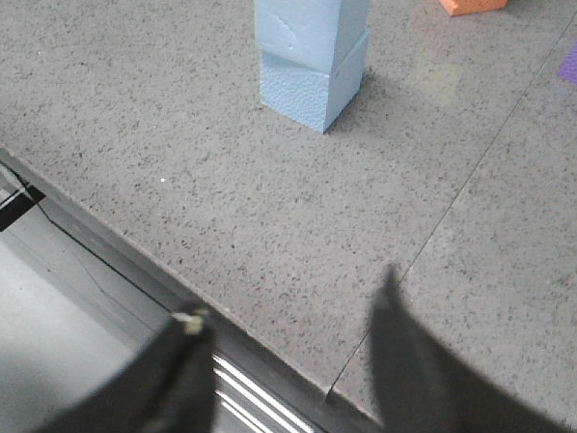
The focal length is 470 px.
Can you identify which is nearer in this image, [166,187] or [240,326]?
[240,326]

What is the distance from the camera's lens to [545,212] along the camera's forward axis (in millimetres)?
345

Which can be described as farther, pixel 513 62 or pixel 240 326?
pixel 513 62

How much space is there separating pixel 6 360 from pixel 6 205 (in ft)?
2.220

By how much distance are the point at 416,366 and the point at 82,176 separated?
12.49 inches

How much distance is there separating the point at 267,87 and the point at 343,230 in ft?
0.424

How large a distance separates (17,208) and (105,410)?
0.586 metres

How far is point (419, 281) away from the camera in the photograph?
313 millimetres

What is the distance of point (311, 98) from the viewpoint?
0.351m

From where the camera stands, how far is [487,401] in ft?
0.235

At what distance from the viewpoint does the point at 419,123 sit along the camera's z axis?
385 millimetres

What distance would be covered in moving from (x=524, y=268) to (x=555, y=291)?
0.022 meters

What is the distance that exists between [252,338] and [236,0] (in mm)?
333

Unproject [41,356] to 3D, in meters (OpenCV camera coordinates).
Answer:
(-0.559, 0.314, 1.081)

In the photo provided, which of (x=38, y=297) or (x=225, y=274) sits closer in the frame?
(x=225, y=274)

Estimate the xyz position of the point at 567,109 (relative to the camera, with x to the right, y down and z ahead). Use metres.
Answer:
(0.232, -0.089, 0.400)

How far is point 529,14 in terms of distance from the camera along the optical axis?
1.535 ft

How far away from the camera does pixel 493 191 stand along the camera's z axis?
0.352 meters

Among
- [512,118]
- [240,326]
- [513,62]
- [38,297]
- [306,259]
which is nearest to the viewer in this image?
[240,326]

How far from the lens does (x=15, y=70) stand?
1.302 ft

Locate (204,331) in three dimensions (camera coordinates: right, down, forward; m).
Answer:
(-0.017, 0.023, 0.096)

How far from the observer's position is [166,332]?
9.4cm

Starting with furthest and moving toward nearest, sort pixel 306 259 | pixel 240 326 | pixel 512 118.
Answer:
pixel 512 118 → pixel 306 259 → pixel 240 326
